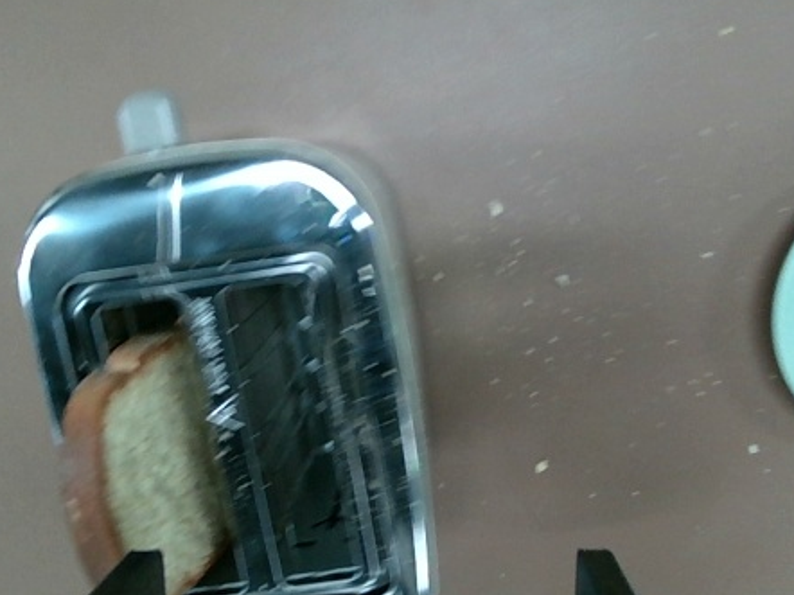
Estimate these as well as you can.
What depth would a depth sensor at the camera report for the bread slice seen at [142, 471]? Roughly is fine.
273 millimeters
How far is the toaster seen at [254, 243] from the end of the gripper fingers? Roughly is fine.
149 millimeters
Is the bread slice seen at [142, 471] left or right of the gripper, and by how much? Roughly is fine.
left 98 millimeters
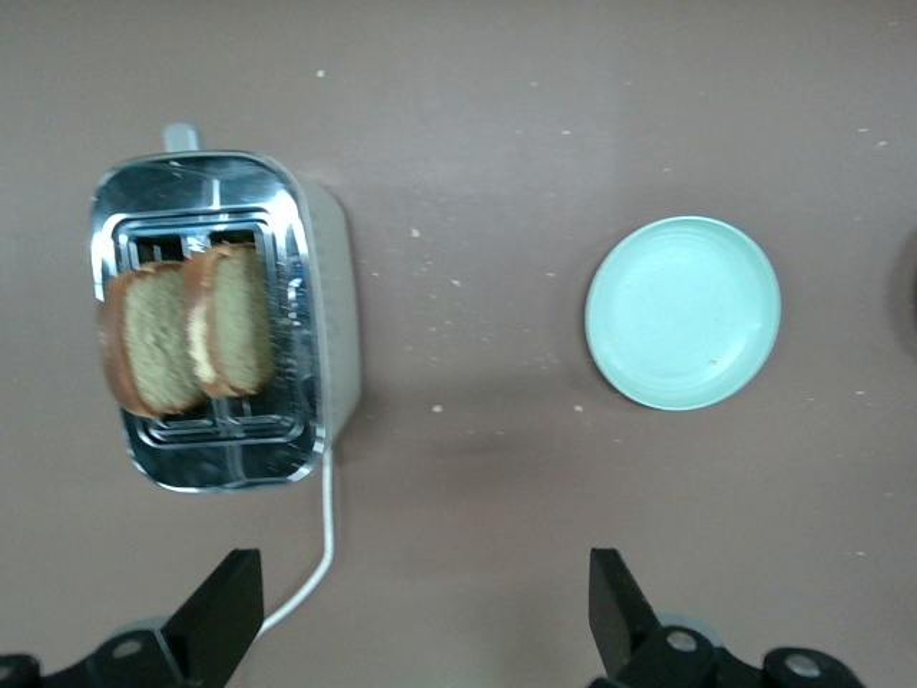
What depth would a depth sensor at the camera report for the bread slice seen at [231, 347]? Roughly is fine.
371 millimeters
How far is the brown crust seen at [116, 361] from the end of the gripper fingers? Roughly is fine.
290 millimeters
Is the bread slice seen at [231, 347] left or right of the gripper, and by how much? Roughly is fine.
left 145 millimeters
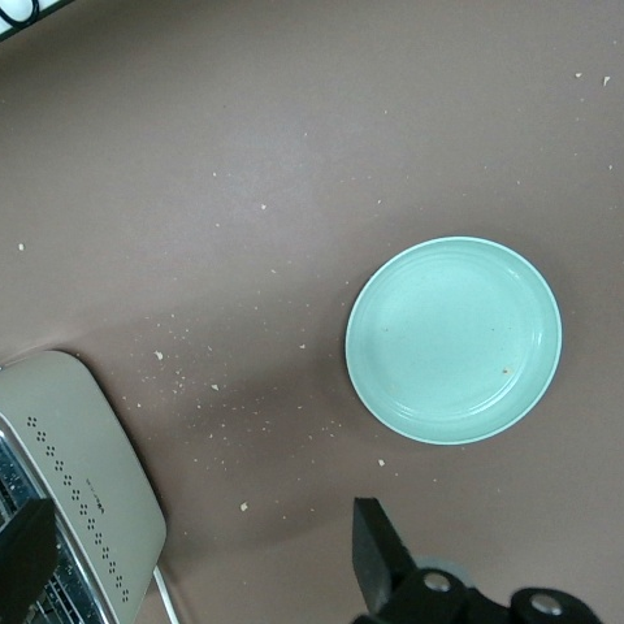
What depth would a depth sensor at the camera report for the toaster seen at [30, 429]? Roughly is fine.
370 millimeters
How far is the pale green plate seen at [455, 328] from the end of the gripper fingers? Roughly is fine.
391 millimeters
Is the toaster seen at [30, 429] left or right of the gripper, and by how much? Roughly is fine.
left 143 millimeters
